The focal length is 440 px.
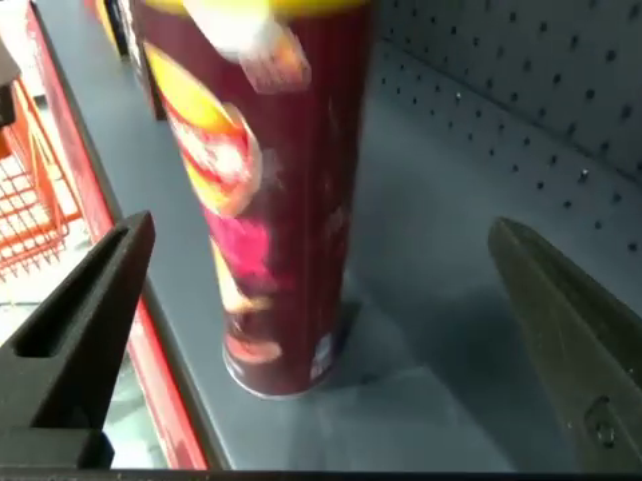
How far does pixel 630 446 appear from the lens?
0.250 ft

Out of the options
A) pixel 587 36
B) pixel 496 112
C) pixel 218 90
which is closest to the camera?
pixel 218 90

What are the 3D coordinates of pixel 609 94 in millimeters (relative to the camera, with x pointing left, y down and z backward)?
(-179, -92, -286)

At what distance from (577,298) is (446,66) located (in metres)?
0.334

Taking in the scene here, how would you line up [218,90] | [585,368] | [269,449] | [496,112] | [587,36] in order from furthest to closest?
[496,112]
[587,36]
[269,449]
[218,90]
[585,368]

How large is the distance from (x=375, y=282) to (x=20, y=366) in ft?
0.861

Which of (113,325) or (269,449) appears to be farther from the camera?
(269,449)

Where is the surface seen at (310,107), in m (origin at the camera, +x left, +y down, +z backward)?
(0.003, -0.035, -0.117)

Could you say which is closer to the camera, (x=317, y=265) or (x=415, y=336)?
(x=317, y=265)

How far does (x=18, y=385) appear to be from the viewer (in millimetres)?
67

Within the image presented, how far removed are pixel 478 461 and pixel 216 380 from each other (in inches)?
5.92

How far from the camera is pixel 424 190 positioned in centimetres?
38.9

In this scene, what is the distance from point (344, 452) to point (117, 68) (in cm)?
52.3

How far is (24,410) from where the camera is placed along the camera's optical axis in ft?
0.207

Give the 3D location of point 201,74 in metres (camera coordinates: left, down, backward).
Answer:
(0.031, -0.042, -0.109)

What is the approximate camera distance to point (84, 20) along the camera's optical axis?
648 millimetres

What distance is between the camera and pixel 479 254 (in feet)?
1.128

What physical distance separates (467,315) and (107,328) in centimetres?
26.1

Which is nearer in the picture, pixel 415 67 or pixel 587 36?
pixel 587 36

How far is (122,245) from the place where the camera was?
3.98 inches

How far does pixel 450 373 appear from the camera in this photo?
27.4 centimetres

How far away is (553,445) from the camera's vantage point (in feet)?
0.816

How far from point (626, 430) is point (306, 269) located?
0.349ft
